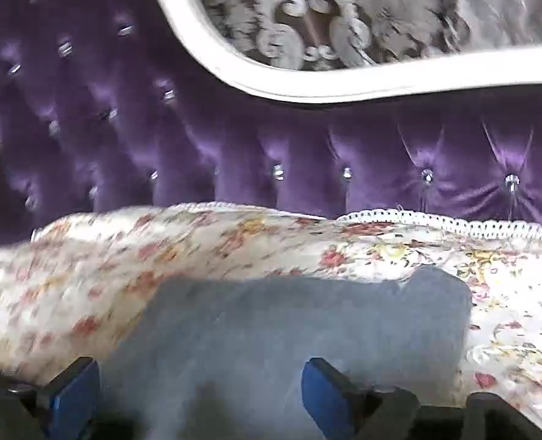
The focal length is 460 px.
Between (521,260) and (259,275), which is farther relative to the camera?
(259,275)

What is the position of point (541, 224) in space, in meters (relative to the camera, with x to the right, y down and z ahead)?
(0.269, -0.002, 0.397)

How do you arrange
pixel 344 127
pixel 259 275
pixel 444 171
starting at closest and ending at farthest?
pixel 259 275 < pixel 444 171 < pixel 344 127

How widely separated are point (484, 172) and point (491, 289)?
150mm

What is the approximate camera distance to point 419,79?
1.521 ft

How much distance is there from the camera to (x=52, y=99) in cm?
59.9

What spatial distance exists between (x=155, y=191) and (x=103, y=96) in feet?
0.52

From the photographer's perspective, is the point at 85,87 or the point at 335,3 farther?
the point at 85,87

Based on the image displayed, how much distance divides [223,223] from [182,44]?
0.27 meters

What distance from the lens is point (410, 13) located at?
45.6 cm

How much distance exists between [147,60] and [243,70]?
134mm

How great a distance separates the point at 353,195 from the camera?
50.9cm

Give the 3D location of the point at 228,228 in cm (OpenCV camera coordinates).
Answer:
(-4.4, 0.9, 46.9)

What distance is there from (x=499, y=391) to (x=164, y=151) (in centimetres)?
50.1

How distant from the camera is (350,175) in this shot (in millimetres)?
508

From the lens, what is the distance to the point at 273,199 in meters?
0.56

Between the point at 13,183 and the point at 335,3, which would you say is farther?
the point at 13,183

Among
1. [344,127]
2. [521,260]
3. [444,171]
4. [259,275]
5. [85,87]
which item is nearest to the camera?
[521,260]

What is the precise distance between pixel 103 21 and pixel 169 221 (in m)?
0.32

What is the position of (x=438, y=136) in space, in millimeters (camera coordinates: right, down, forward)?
(173, -87, 445)

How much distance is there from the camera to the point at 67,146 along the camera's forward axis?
617mm

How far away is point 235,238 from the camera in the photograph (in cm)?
45.1

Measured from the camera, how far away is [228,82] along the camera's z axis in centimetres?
57.6
